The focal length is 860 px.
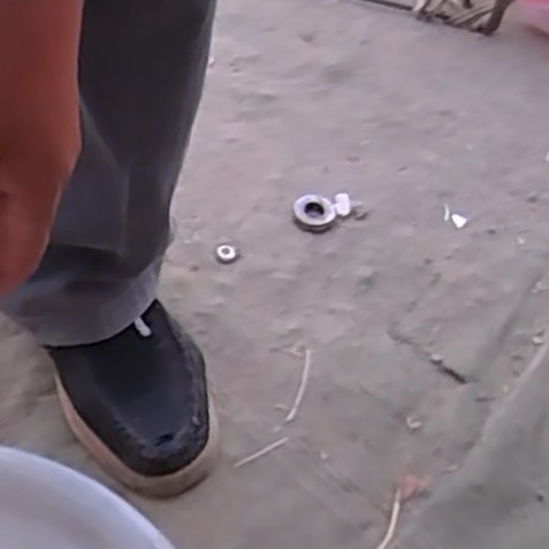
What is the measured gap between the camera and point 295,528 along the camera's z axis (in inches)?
23.96

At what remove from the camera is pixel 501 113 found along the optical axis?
96.9cm

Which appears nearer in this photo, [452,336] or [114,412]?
[114,412]

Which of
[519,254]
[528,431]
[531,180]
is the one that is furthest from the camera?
[531,180]

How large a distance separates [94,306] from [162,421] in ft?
0.298

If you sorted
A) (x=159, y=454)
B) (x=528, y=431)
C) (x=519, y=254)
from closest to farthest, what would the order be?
(x=159, y=454) → (x=528, y=431) → (x=519, y=254)

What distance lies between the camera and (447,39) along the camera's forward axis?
1081 mm

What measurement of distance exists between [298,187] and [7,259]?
53.4 cm

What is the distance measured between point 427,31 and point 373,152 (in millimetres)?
278

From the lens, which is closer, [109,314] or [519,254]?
[109,314]

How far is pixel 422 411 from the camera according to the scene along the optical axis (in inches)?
26.97

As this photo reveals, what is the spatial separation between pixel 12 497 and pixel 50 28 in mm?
297

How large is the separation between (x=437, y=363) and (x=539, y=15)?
0.580 m

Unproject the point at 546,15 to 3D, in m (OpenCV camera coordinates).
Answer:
(0.346, -0.331, 1.083)

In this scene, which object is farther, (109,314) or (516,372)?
(516,372)

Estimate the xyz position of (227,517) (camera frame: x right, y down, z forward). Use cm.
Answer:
(-3.2, 15.6, 60.3)

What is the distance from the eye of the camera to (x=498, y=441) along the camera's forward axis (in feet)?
2.167

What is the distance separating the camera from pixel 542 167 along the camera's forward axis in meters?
0.907

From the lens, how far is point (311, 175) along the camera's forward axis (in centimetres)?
86.0

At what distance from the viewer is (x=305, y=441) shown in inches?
25.53

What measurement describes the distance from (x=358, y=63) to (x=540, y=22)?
0.840ft

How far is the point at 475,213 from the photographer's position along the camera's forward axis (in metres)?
0.848

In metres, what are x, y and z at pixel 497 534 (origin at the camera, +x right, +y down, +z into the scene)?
(0.144, 0.165, 0.614)
